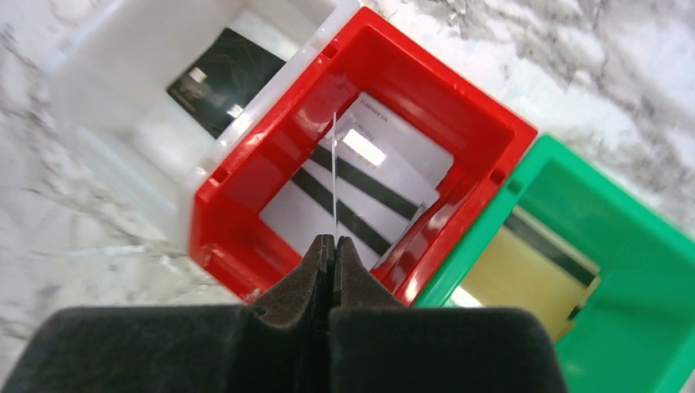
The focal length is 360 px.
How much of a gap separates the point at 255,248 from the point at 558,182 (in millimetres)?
193

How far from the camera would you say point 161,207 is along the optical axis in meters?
0.217

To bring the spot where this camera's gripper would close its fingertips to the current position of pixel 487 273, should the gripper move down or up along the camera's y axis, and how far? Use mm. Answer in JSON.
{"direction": "down", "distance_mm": 33}

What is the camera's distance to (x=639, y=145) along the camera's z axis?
0.263 metres

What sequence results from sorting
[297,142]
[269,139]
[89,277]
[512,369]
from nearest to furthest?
[512,369], [269,139], [297,142], [89,277]

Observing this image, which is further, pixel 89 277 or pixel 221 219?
pixel 89 277

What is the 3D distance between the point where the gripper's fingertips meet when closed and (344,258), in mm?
36

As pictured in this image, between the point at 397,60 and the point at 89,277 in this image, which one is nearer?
the point at 397,60

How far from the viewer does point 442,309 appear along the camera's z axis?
34 mm

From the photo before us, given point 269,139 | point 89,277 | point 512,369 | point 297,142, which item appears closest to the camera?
point 512,369

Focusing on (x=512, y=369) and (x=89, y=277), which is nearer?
(x=512, y=369)

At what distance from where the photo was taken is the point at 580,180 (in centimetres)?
18.3

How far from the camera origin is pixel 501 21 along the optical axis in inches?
11.06

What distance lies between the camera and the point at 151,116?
272 millimetres

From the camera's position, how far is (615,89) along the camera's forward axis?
0.887 ft

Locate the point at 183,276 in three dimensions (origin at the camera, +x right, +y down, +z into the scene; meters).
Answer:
(-0.119, 0.056, 0.253)

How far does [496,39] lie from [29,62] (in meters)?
0.373

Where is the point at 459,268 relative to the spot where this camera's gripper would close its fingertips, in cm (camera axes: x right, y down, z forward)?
(5.9, 1.6, 2.6)

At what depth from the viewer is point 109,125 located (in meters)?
0.248

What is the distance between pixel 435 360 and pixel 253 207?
0.713ft

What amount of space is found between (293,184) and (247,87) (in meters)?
0.085

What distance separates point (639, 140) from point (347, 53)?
23.1 centimetres

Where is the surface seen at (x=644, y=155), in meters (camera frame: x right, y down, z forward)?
(0.220, -0.032, 0.262)

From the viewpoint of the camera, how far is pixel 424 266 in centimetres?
17.7

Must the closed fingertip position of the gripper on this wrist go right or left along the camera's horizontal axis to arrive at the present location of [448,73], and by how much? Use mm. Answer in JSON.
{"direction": "right", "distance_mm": 59}

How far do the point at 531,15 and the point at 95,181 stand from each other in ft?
1.192

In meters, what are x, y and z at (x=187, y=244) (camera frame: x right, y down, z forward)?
(-0.098, 0.028, 0.214)
